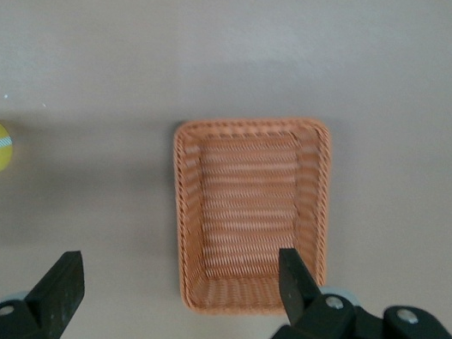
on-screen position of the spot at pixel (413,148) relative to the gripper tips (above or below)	above
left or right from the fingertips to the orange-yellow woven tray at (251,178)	right
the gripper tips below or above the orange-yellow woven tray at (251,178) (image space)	below
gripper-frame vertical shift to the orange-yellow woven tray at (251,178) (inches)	2.6 down
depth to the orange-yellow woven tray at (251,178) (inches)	23.2
